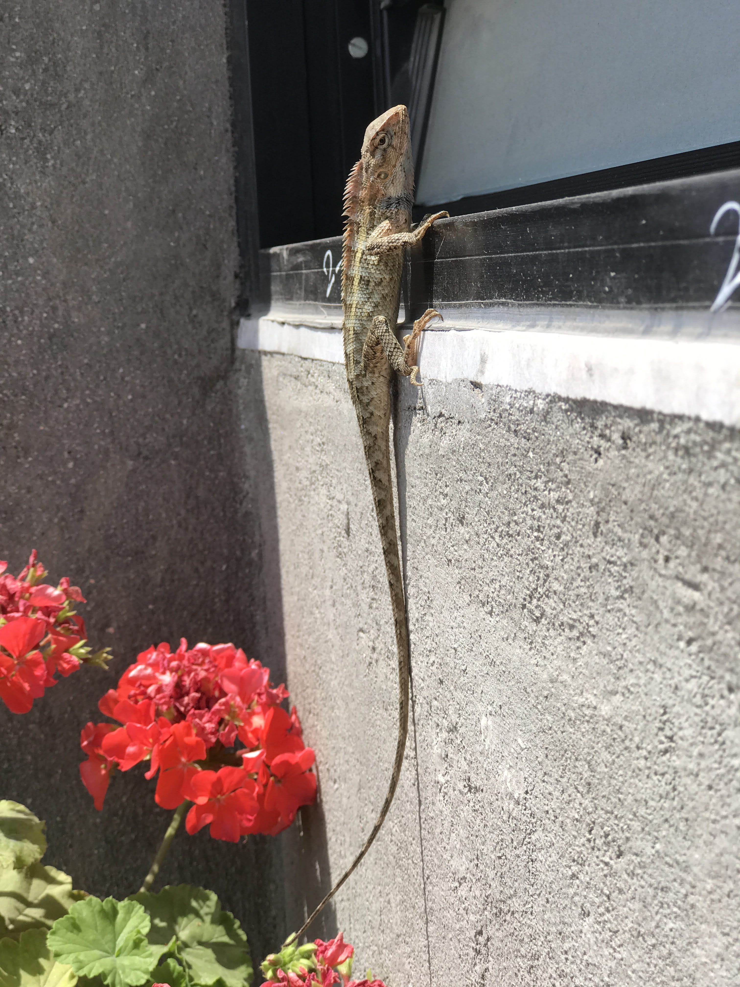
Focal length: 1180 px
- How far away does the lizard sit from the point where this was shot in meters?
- 0.409 m
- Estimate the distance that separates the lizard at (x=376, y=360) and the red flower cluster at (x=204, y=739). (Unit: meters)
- 0.176 m
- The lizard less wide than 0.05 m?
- yes
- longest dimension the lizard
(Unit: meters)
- 0.299 m
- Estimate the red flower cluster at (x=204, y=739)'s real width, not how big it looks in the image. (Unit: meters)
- 0.096 m
